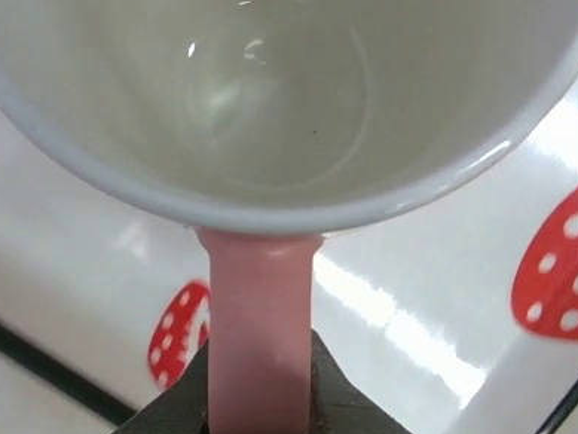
The depth at the spot at <60, 21> is 10 centimeters.
From the viewpoint of this photo, the spot at <541, 196> is 21 centimeters away.
From the camera's viewpoint, the farther of the spot at <544, 405> and the spot at <300, 225> is the spot at <544, 405>.
The distance of the spot at <60, 21> from the spot at <541, 196> is about 16 centimeters.
The spot at <72, 222> lies at roughly 20 centimeters from the camera.
The spot at <508, 222> sits 21 centimeters from the camera.
In this image, the depth of the spot at <534, 179> is roughly 21 centimeters.
